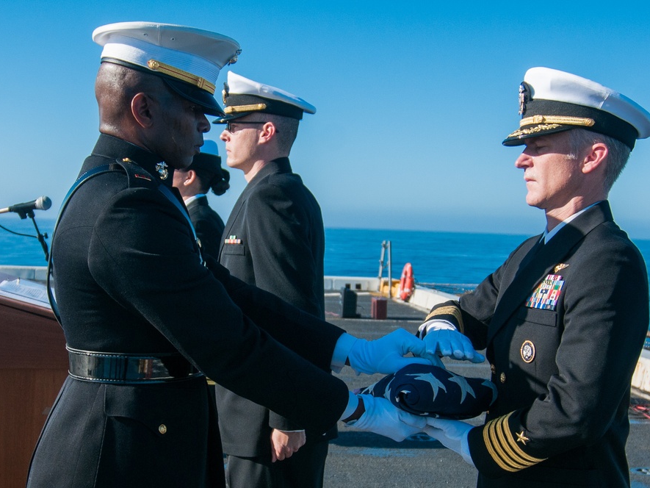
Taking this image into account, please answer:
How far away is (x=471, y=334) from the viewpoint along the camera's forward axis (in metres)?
2.71

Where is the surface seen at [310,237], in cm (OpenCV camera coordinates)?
(-7, -3, 312)

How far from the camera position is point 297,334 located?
2433 millimetres

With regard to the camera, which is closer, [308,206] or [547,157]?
[547,157]

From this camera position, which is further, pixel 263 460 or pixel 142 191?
pixel 263 460

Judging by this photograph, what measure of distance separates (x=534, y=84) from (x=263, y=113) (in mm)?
1561

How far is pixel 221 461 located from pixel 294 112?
207cm

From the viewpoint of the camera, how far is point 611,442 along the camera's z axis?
209cm

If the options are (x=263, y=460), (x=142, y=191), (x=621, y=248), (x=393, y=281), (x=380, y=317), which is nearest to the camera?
(x=142, y=191)

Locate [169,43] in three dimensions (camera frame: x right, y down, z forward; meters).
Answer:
(-0.47, -0.60, 1.90)

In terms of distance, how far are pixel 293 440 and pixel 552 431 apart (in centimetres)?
121

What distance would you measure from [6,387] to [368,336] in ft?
25.5

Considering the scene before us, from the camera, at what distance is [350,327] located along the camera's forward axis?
36.4 ft

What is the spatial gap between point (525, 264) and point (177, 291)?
4.43 ft

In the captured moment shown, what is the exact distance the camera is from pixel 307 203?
10.3ft

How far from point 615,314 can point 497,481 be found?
2.49ft

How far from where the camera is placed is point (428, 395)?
6.91 feet

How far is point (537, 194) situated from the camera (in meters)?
2.29

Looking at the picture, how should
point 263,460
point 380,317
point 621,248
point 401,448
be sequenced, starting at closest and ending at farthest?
point 621,248 < point 263,460 < point 401,448 < point 380,317

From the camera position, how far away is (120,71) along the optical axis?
1.85m

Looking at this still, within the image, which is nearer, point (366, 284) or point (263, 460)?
point (263, 460)

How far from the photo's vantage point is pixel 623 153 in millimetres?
2232

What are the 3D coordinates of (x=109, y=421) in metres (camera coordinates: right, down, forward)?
(-0.59, 0.49, 1.74)
